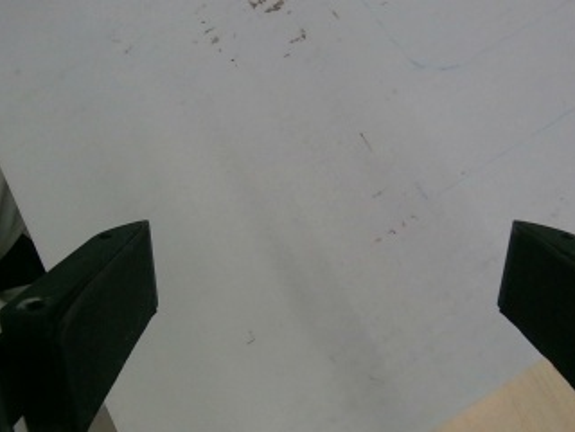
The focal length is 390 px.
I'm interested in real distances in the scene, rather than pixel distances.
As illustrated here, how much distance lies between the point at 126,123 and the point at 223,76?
0.264 ft

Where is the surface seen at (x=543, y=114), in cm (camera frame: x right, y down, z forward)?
(18.6, -7.4, 28.0)

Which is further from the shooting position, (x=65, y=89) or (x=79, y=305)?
(x=65, y=89)

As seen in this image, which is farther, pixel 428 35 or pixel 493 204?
pixel 428 35

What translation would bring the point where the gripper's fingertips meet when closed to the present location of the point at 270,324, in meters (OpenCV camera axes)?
(-0.021, 0.065, 0.143)

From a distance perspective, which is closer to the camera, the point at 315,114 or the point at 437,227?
the point at 437,227

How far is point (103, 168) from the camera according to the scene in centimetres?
28.4

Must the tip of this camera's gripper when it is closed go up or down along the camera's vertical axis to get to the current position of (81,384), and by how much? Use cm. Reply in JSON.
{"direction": "down", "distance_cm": 2.2}

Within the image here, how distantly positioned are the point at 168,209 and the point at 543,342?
9.42 inches

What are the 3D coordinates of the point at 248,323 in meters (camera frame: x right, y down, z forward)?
(-0.025, 0.070, 0.256)

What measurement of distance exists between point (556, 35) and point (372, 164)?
178 mm

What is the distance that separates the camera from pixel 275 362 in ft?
0.821

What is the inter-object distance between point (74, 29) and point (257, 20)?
5.76 inches

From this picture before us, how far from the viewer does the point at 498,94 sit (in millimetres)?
285

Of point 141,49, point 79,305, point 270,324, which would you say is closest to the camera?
point 79,305

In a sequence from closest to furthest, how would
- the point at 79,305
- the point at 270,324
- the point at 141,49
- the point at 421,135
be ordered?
the point at 79,305 → the point at 270,324 → the point at 421,135 → the point at 141,49

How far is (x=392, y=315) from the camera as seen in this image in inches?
9.99

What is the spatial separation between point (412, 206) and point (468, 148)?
0.196 feet

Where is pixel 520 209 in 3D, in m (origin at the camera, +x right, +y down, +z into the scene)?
(0.160, -0.004, 0.266)

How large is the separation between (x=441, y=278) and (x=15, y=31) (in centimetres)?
37.4

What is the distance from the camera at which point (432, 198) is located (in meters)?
0.270

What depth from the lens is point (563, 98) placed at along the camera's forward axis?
0.927 ft

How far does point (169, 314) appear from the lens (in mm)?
259

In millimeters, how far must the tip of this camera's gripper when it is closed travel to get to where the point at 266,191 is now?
166

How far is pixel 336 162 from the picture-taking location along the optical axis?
0.278m

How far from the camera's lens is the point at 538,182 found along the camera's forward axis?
10.61 inches

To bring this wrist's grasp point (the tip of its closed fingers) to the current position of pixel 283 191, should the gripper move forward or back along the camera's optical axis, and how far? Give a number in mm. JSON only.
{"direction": "forward", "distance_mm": 163}
